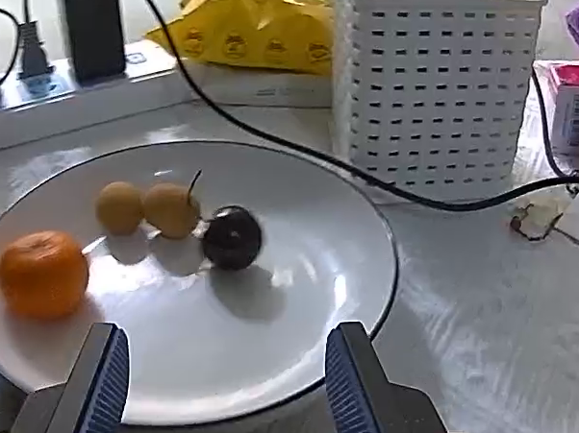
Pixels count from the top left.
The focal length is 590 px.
If you listed the objects in the order a Hebrew reader scans a line, which comes first, the mandarin at (41, 272) or the dark cherry at (231, 237)?
1) the mandarin 2) the dark cherry
=> 2)
Seen from in front of a backlit sign showing this photo, does the dark cherry at (231, 237) appear to the right or left of the mandarin at (41, 272)?
1) left 2) right
=> 2)
If one sentence says the white perforated basket at (431, 92) is not left of centre and another says the white perforated basket at (431, 92) is not right of centre, which sentence is correct, the second or the first?
1) the second 2) the first
=> 2)
